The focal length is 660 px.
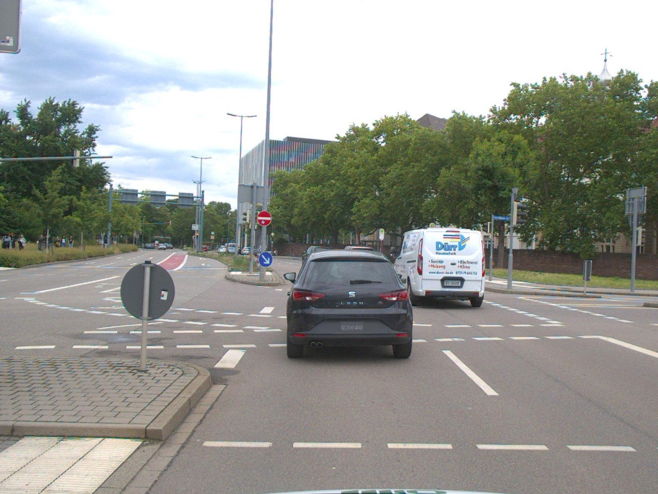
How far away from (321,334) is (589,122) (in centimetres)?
5835

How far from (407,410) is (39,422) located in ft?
10.7

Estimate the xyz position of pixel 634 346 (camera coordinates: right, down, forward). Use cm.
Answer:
(514, 159, 1096)

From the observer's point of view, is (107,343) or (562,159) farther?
(562,159)

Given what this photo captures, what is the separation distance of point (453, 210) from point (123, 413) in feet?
220

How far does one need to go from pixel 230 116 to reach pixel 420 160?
82.3 ft

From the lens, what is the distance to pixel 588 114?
5953 centimetres

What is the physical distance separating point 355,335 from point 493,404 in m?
2.05

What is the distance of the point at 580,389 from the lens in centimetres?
751

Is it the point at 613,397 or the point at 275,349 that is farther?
the point at 275,349

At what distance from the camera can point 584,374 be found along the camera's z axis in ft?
27.2

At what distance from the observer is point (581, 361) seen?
924 cm

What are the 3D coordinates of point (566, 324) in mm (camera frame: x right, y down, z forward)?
(5124, 1585, 14114)

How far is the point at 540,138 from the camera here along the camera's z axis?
6614 cm

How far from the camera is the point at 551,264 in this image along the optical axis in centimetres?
6709

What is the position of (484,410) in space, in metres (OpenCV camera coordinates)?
(1.52, 1.52, 6.45)

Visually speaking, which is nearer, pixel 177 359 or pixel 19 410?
pixel 19 410

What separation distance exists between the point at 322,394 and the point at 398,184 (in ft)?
230

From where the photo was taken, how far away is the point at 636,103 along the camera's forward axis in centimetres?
6225

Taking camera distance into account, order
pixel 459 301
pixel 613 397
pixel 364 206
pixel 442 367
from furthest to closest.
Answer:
pixel 364 206
pixel 459 301
pixel 442 367
pixel 613 397

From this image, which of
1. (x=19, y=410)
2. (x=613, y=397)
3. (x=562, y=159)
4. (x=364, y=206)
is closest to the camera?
(x=19, y=410)

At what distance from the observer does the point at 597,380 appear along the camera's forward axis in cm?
792

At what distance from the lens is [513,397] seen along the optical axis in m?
7.06
